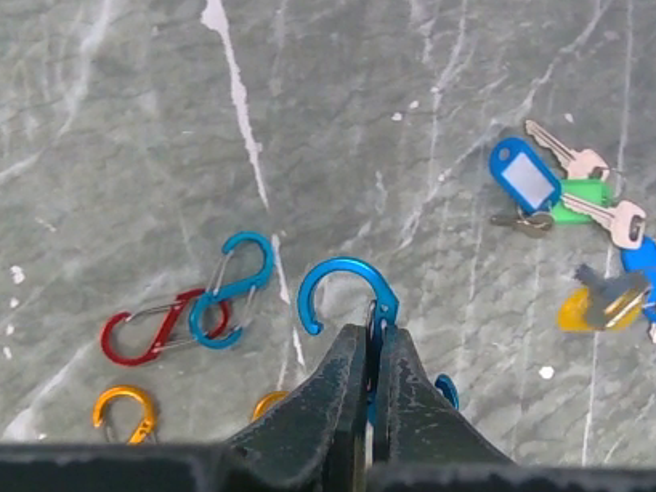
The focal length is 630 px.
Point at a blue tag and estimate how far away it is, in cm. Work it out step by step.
Pixel: (520, 170)
Edges: (507, 190), (540, 160)
Size in the image = sqrt((540 - 507)^2 + (190 - 160)^2) = 45 px
Physical size: about 2.2 cm
Distance from the camera = focal length * physical size / size in the image = 630 * 2.2 / 45 = 30.8 cm
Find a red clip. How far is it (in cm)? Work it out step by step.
Pixel: (174, 310)
Edges: (150, 308), (163, 349)
Size in the image = sqrt((163 - 150)^2 + (349 - 308)^2) = 43 px
Physical size: about 1.8 cm
Distance from the camera = focal length * physical size / size in the image = 630 * 1.8 / 43 = 26.4 cm
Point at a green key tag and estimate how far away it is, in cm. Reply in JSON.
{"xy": [591, 189], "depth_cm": 32.2}
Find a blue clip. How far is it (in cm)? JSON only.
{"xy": [217, 294], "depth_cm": 25.9}
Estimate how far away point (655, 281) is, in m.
0.331
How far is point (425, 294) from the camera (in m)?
0.297
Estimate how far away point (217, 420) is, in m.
0.266
